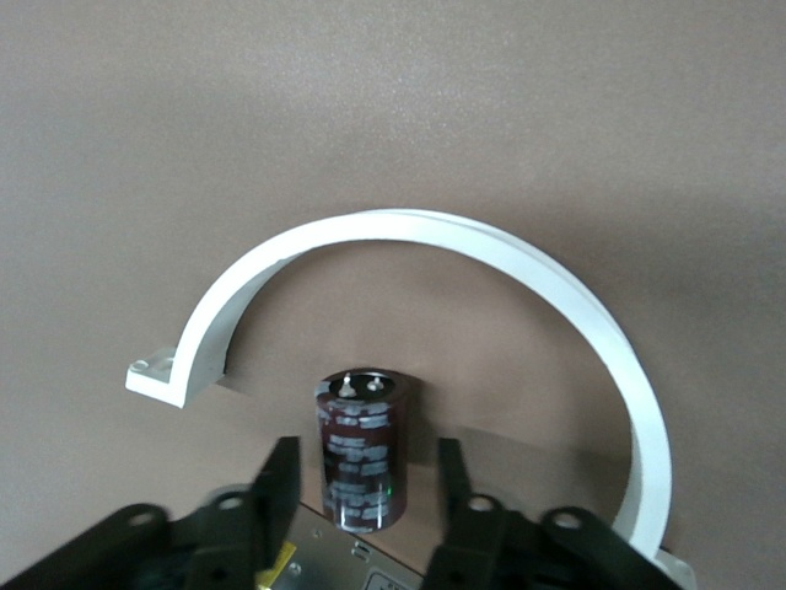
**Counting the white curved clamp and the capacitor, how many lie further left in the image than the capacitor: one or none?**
one

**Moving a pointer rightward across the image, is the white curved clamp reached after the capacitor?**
no

